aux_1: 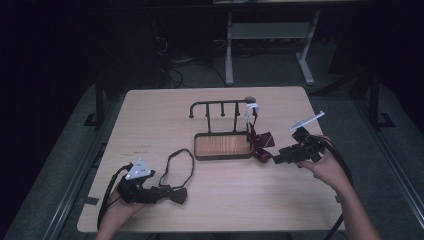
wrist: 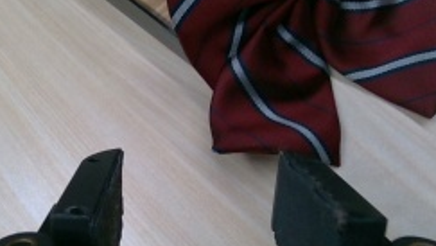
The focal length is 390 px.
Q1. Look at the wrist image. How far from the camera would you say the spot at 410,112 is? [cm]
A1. 19.7 centimetres.

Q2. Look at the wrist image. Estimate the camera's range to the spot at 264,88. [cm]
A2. 19.1 centimetres.

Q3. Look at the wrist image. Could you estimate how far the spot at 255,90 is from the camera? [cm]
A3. 19.1 centimetres.

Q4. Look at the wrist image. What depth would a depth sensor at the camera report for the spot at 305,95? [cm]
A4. 19.8 centimetres.

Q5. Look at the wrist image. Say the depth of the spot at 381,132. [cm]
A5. 19.5 centimetres.

